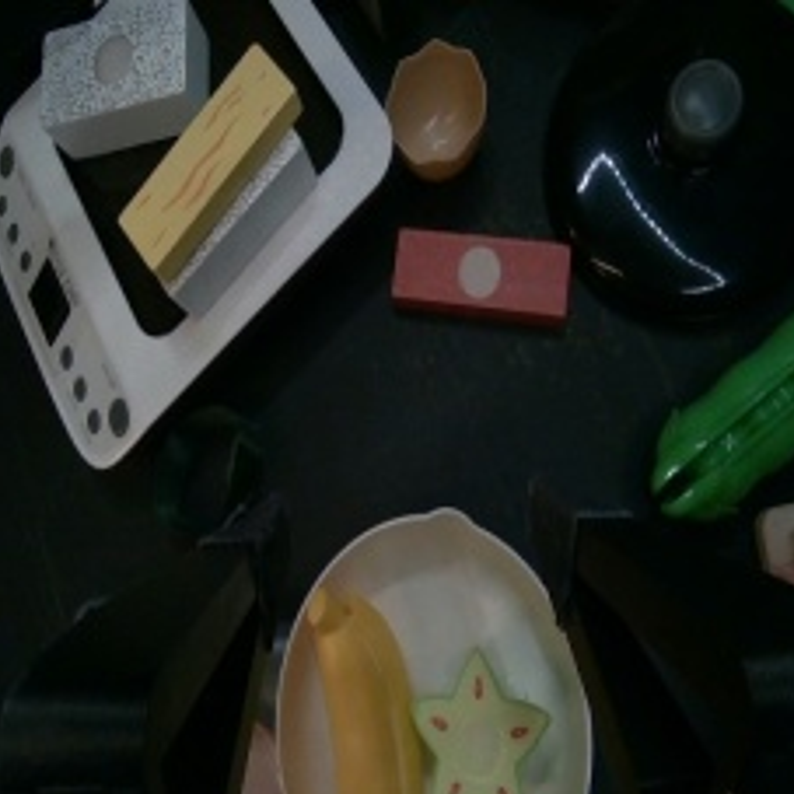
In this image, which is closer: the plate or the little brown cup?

plate

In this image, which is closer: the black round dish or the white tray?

black round dish

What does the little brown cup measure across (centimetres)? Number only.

4.2

